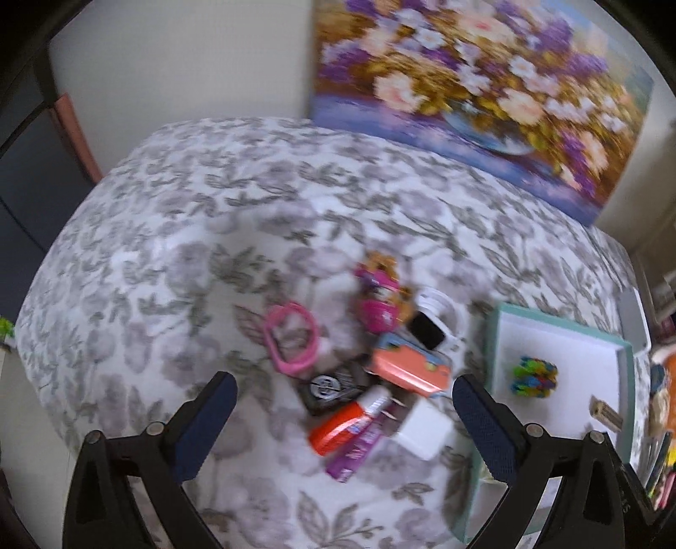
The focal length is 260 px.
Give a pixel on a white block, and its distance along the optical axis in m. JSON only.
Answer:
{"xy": [423, 429], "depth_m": 0.172}

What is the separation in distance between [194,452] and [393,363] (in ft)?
0.515

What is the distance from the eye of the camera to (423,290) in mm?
239

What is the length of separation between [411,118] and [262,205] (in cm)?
28.7

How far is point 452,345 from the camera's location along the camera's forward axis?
0.766 ft

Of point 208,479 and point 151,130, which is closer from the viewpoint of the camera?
point 208,479

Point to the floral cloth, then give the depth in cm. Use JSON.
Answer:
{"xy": [169, 254], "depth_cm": 27.4}

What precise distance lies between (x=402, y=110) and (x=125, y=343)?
520 mm

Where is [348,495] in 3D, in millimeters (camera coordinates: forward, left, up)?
(171, -5, -166)

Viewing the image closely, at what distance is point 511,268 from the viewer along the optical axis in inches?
10.83

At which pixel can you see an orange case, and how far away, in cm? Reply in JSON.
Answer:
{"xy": [412, 370], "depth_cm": 19.6}

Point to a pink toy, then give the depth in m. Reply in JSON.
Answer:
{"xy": [380, 296], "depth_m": 0.218}

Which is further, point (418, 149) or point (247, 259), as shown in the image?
point (418, 149)

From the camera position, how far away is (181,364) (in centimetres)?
21.6

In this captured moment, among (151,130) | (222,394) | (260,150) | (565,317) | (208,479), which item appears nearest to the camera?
(222,394)

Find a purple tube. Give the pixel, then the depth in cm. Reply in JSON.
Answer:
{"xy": [359, 452], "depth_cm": 18.1}

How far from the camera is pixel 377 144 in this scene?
0.382 meters

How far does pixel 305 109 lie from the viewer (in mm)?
433

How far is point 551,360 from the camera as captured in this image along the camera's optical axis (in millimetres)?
220

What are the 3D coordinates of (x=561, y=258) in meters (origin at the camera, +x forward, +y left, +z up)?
(0.288, -0.334, 0.060)

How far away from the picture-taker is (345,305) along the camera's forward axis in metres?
0.250

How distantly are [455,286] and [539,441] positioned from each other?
0.222m

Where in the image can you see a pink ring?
(292, 338)
